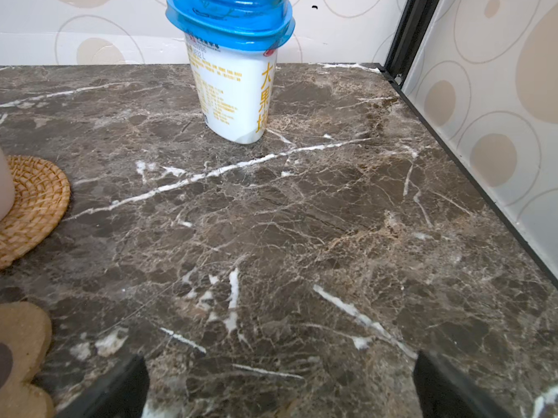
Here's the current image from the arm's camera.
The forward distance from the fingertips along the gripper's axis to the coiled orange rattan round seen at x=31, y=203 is one hundred eighteen millimetres.
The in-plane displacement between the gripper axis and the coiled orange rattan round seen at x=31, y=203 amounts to one hundred eighty-two millimetres to the left and one millimetre up.
